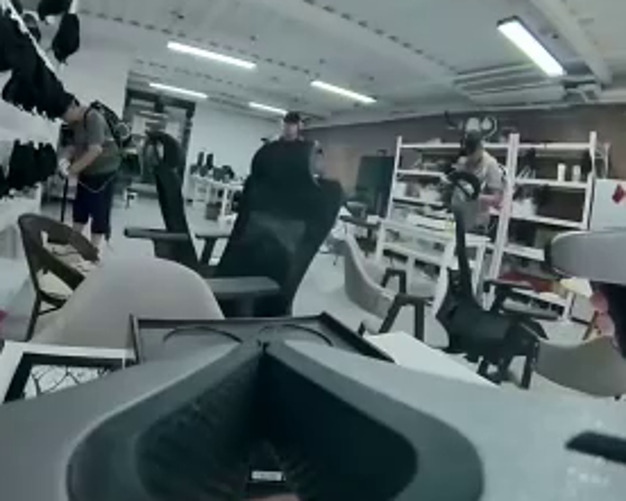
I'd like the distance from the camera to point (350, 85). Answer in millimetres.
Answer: Maybe 4623 millimetres.
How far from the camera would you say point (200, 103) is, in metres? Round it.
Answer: The camera is 4.18 metres from point (200, 103).
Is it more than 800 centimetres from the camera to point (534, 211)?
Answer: Nope.
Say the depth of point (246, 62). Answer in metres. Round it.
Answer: I'd say 3.94 metres.
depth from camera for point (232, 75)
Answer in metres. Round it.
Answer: 4.16 metres.
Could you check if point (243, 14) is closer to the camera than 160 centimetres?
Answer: Nope.
